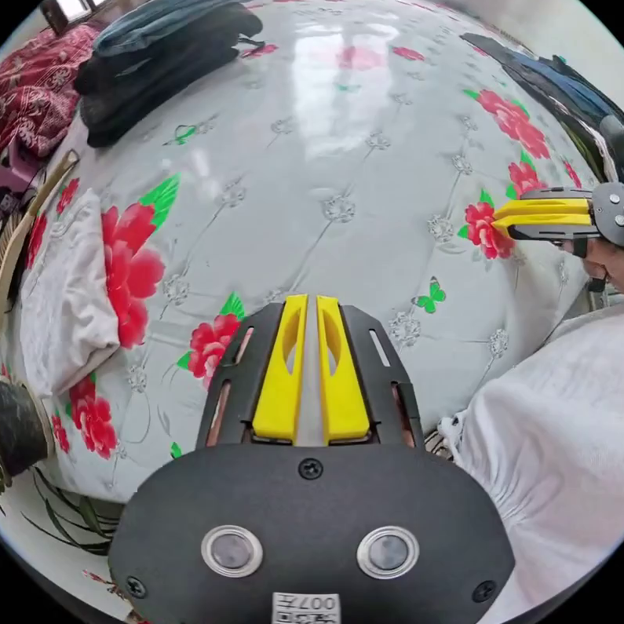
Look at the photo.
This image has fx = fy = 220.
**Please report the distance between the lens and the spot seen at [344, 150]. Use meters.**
Roughly 0.228 metres

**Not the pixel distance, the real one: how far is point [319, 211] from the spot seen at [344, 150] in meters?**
Roughly 0.098 metres

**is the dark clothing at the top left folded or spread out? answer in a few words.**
folded in a stack

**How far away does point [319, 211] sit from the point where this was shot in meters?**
Roughly 0.223 metres

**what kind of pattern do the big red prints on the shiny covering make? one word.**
floral

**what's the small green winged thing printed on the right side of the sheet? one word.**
butterfly

